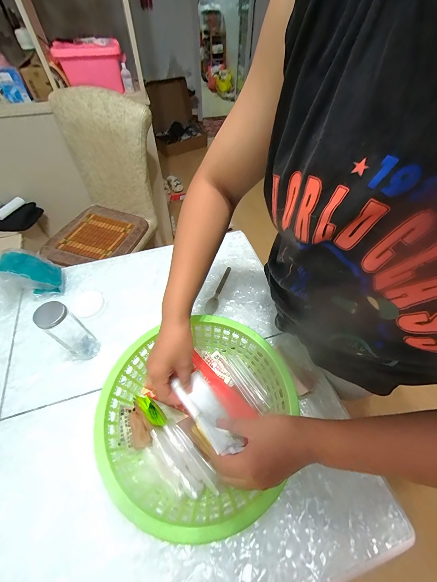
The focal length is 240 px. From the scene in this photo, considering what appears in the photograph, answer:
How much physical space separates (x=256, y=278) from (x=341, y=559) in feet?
1.83

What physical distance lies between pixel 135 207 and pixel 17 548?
121.0cm

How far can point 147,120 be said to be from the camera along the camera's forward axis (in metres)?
0.98

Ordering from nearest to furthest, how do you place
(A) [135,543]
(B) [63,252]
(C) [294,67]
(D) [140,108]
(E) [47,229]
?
(C) [294,67] < (A) [135,543] < (D) [140,108] < (B) [63,252] < (E) [47,229]

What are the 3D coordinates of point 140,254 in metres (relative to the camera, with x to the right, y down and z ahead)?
(-0.239, -0.110, 0.736)

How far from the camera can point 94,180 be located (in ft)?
4.12

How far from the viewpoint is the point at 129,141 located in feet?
3.30

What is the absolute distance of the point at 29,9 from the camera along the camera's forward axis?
42.29 inches

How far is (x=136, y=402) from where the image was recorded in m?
0.43

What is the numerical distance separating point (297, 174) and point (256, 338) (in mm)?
308

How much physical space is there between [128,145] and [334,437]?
3.922 feet

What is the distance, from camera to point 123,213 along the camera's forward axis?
1308 millimetres

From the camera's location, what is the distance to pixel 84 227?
123.5 cm

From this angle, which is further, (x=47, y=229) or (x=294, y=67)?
(x=47, y=229)

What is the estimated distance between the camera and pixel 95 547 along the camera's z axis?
0.38 meters

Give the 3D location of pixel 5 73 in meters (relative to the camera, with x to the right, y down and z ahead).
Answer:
(-0.873, -0.894, 0.990)

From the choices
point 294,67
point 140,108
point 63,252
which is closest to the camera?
point 294,67

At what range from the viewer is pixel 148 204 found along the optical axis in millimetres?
1228

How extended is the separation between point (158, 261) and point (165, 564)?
0.62 m

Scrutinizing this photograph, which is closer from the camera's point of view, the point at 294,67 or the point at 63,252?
the point at 294,67

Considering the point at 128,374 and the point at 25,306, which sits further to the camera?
the point at 25,306

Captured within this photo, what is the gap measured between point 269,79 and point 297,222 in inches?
5.94

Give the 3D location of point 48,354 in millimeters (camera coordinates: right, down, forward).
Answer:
(-392, 147, 557)
